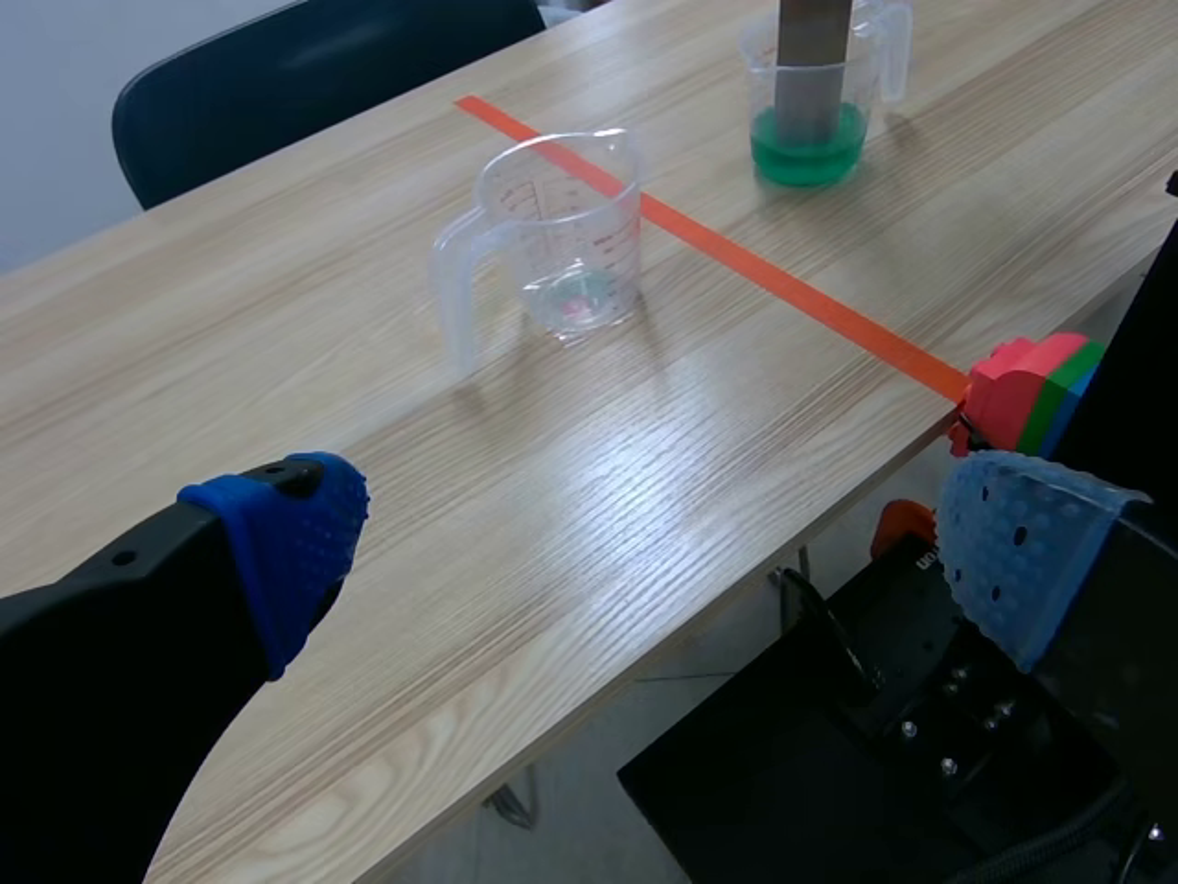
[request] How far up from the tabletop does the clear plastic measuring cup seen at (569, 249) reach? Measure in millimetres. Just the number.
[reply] 83
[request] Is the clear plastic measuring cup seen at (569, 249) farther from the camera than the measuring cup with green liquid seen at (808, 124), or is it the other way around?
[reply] measuring cup with green liquid
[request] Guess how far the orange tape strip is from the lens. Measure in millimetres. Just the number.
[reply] 371
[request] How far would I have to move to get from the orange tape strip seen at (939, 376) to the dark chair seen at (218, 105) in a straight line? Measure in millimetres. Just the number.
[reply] 651
